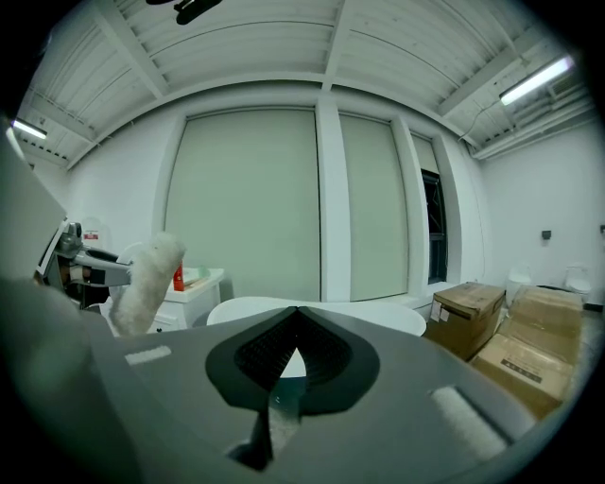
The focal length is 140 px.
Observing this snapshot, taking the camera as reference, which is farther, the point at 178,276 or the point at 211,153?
the point at 211,153

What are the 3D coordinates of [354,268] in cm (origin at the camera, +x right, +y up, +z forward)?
(46.6, -27.3, 123.0)

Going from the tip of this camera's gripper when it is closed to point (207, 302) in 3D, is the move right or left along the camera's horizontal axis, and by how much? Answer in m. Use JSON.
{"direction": "left", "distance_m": 0.594}

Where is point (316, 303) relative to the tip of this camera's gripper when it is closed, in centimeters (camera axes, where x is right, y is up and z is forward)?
(11.1, -43.7, 90.5)

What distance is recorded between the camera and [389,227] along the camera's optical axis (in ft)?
4.222

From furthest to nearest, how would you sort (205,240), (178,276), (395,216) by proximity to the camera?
(395,216)
(205,240)
(178,276)

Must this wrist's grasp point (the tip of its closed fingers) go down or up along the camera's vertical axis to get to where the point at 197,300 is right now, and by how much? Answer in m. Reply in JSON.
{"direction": "down", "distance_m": 0.286}

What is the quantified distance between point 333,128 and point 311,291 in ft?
5.034

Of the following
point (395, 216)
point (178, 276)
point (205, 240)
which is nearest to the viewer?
point (178, 276)

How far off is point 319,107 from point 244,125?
0.800 meters

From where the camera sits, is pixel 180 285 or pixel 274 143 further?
pixel 274 143

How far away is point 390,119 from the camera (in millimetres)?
1304

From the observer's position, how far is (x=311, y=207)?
4.037 feet

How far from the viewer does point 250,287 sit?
3.751 ft

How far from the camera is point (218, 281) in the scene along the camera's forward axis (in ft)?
2.946

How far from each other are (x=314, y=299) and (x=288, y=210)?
811mm

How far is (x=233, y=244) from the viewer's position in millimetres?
1143

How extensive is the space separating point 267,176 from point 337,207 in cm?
68.1

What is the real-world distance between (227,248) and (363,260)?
121.2 cm

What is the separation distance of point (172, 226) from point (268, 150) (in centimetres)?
117.0

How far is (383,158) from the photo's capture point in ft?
4.322

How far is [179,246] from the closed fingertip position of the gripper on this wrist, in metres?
0.205

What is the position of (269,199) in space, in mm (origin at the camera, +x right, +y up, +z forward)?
(-280, 336, 1191)

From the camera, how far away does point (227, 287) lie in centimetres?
111.9

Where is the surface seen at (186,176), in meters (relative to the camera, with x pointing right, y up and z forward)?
(-1.134, 0.614, 1.108)

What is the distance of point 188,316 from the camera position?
54.7cm

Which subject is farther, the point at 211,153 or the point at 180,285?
the point at 211,153
